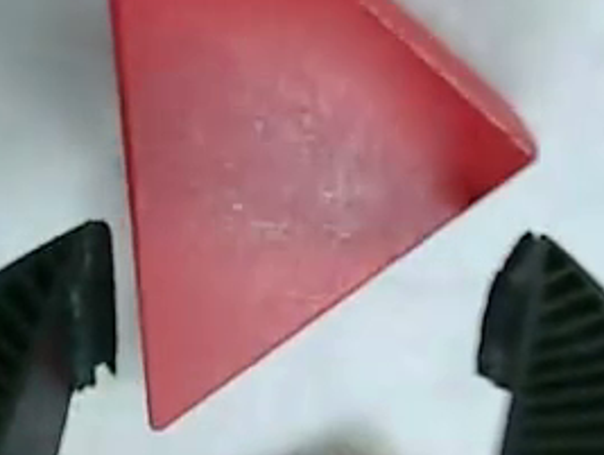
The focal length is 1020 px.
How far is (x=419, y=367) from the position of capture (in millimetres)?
180

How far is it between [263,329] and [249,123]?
0.113ft

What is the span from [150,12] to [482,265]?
0.232 feet

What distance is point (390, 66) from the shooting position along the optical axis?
0.13 m

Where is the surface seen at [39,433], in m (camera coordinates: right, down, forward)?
(-0.028, 0.022, 0.108)

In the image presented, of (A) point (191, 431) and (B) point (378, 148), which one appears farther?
(A) point (191, 431)

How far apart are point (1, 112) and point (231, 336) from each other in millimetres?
47

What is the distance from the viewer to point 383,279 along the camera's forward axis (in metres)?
0.17

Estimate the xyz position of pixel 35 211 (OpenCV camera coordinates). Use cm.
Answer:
(-4.1, -0.2, 15.4)

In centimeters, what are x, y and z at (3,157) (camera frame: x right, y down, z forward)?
(-4.4, -1.0, 14.7)

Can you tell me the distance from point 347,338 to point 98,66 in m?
0.07

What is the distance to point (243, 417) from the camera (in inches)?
7.30

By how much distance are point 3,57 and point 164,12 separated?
27mm

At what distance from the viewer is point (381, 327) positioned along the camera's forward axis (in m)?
0.17

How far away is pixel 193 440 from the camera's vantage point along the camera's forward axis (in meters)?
0.19

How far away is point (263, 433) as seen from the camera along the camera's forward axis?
0.616 ft

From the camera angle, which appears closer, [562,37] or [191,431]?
[562,37]

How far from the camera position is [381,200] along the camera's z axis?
0.471 feet

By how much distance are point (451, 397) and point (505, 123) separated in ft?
0.20

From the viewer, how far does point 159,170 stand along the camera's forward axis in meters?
0.14
